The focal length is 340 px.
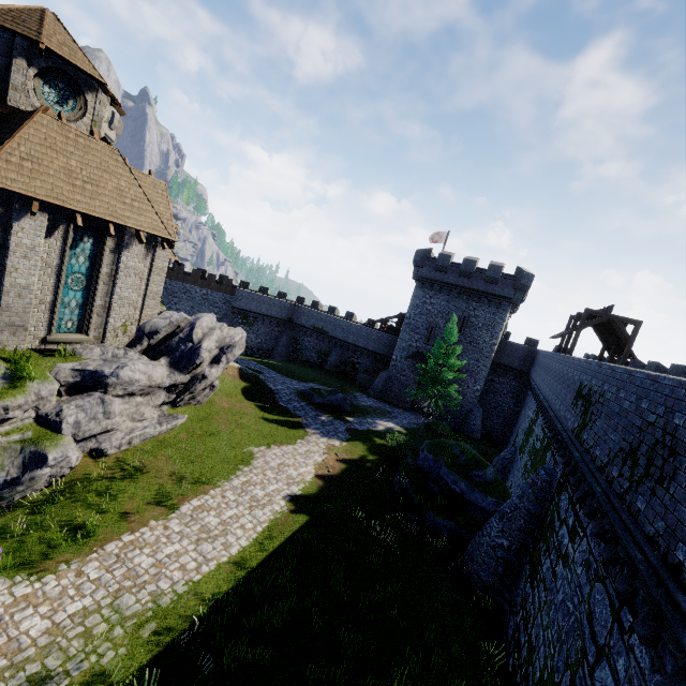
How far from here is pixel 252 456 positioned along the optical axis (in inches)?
738

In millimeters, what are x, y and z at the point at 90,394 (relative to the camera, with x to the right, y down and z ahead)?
(-10171, 2095, 13820)

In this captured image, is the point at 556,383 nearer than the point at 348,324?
Yes

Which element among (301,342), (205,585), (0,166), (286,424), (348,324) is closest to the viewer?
(205,585)

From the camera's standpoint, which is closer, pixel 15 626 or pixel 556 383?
pixel 15 626

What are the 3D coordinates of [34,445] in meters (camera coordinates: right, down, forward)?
(-10.68, 3.55, 11.88)

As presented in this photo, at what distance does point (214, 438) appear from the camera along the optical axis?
18812 mm

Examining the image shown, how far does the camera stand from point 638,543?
5.24m

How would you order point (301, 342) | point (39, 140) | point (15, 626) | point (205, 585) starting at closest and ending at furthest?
point (15, 626), point (205, 585), point (39, 140), point (301, 342)

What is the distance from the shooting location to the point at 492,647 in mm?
11742

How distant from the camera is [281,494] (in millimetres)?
16250

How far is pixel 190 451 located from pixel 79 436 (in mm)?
4832

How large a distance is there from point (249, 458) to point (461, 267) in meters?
27.4

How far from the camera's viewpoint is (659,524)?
491 centimetres

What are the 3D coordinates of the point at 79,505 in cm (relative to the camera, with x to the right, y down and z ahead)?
(-920, 568, 1199)

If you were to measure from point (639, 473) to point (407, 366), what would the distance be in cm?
3226

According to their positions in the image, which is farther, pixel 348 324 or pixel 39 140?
pixel 348 324

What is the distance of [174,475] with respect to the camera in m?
15.0

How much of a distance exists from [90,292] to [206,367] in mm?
6560

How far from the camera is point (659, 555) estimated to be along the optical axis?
467cm

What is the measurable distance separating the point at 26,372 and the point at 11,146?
7.95m

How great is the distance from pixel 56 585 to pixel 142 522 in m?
2.95

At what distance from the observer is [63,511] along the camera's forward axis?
457 inches
